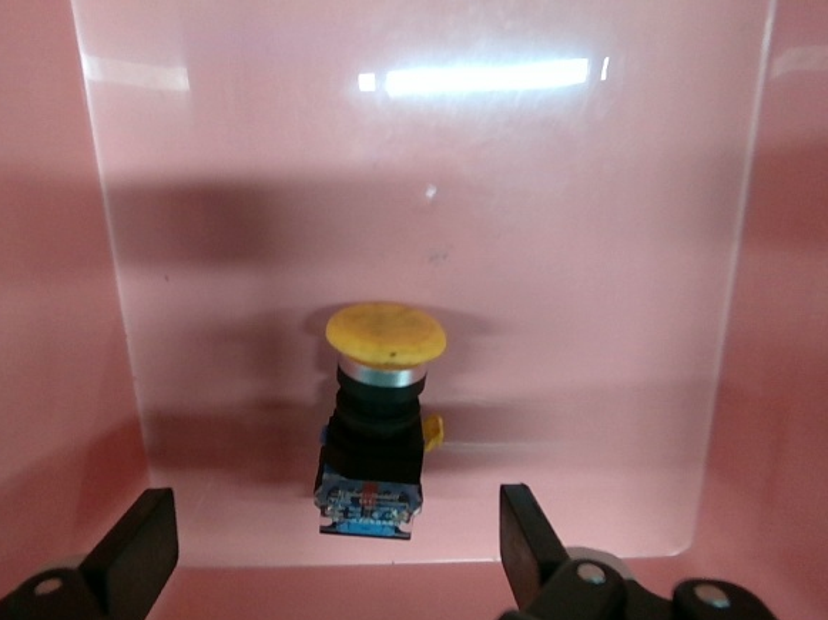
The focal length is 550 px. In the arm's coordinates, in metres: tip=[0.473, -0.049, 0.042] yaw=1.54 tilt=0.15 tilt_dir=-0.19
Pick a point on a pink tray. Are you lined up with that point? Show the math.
Pink tray: pixel (32, 312)
Spot straight below the gripper: (343, 460)
Offset right in the picture: about -0.088 m
Offset up in the picture: about 0.056 m
Picture right, in the arm's axes = (cos(yaw), sin(yaw)) = (cos(1.54), sin(1.54)) = (0.031, 1.000)
Picture up, in the arm's axes = (-sin(yaw), cos(yaw)) = (-1.000, 0.031)
Move = offset right * picture right + offset up * picture up = -0.088 * (0.031, 1.000) + 0.056 * (-1.000, 0.031) = (-0.059, -0.086) m
New position = tip + move = (0.473, -0.049) + (-0.059, -0.086) = (0.414, -0.135) m
Length of the move = sqrt((-0.059)^2 + (-0.086)^2) = 0.104 m
Lined up (within 0.02 m)? 0.104 >= 0.02, so no
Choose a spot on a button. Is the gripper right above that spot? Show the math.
Button: pixel (379, 416)
Spot straight below the gripper: (343, 460)
Offset right in the picture: about 0.012 m
Offset up in the picture: about 0.014 m
Picture right, in the arm's axes = (cos(yaw), sin(yaw)) = (cos(1.54), sin(1.54)) = (0.031, 1.000)
Picture up, in the arm's axes = (-sin(yaw), cos(yaw)) = (-1.000, 0.031)
Move = offset right * picture right + offset up * picture up = 0.012 * (0.031, 1.000) + 0.014 * (-1.000, 0.031) = (-0.014, 0.012) m
New position = tip + move = (0.473, -0.049) + (-0.014, 0.012) = (0.459, -0.037) m
Length of the move = sqrt((-0.014)^2 + 0.012^2) = 0.018 m
Lined up (within 0.02 m)? 0.018 < 0.02, so yes
